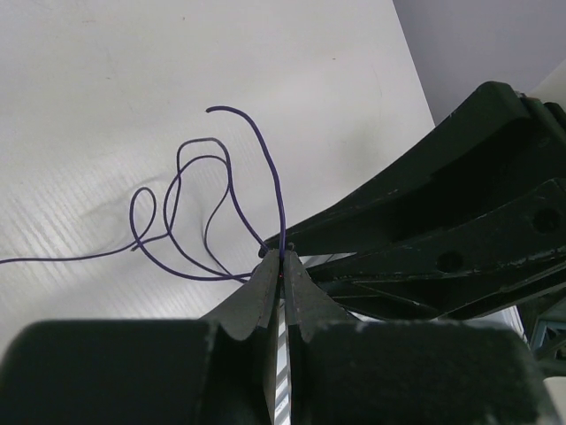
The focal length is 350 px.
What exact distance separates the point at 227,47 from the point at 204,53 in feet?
0.098

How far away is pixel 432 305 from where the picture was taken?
150 millimetres

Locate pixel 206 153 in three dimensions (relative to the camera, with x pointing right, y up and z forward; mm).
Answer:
(-71, 58, 315)

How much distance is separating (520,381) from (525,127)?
0.403ft

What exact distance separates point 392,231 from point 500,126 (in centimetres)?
5.9

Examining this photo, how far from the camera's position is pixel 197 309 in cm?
29.3

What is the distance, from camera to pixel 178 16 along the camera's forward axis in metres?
0.311

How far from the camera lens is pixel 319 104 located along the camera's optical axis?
42.6 centimetres

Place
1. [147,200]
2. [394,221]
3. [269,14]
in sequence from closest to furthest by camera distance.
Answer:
[394,221], [147,200], [269,14]

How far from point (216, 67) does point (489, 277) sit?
0.984ft

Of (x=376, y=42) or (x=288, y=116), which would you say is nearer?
(x=288, y=116)

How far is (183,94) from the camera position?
1.003ft

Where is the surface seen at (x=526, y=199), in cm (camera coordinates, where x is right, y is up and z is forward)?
(8.0, 0.6, 11.4)

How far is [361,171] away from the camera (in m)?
0.468

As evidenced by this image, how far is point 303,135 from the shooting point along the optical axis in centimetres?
40.2

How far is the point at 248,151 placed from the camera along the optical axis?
346 millimetres

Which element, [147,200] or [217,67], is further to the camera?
[217,67]
